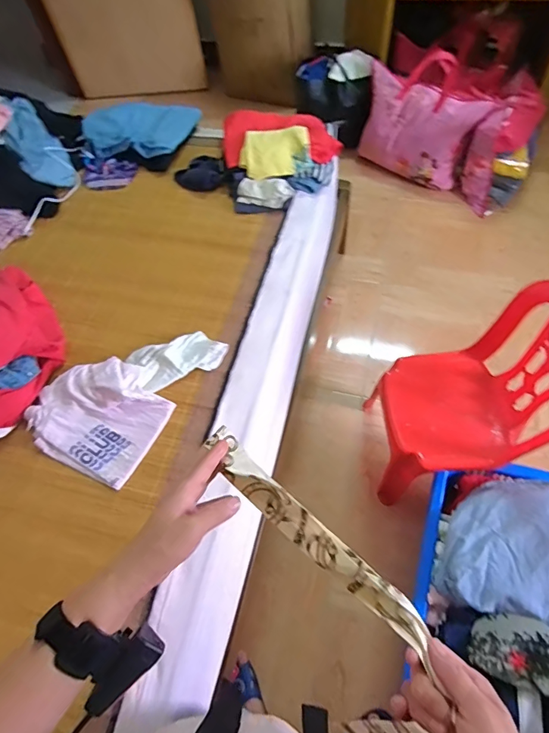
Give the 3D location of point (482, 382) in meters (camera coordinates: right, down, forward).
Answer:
(0.531, 0.042, 1.102)

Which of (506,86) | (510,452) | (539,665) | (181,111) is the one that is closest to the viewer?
(539,665)

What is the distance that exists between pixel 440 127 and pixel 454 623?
5.607 feet

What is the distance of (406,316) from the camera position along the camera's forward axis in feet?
5.12

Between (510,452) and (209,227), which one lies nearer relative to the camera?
(510,452)

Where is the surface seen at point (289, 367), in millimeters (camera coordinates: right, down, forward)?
(35, 4, 1048)

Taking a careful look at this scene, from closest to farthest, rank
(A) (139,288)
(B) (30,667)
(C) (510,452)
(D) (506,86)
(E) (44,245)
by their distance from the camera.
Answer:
(B) (30,667)
(C) (510,452)
(A) (139,288)
(E) (44,245)
(D) (506,86)

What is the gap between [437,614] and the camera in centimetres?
94.4

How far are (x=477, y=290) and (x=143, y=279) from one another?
116.6cm

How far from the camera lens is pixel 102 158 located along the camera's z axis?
1.33 m

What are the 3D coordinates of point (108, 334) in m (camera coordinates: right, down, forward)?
(-0.401, -0.077, 1.042)

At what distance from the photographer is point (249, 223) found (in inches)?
46.44

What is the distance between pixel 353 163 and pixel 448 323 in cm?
95.7

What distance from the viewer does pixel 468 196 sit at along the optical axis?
178.1 centimetres

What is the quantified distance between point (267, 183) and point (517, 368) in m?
0.80

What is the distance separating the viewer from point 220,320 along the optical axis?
1042 mm

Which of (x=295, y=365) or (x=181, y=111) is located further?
(x=181, y=111)

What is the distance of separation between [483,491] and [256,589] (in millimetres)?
673

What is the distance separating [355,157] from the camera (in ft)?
6.53

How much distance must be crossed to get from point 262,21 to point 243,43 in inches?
5.74

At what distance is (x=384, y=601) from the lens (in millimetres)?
404

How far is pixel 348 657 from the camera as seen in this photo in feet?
3.54

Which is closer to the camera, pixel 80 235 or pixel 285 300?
pixel 285 300
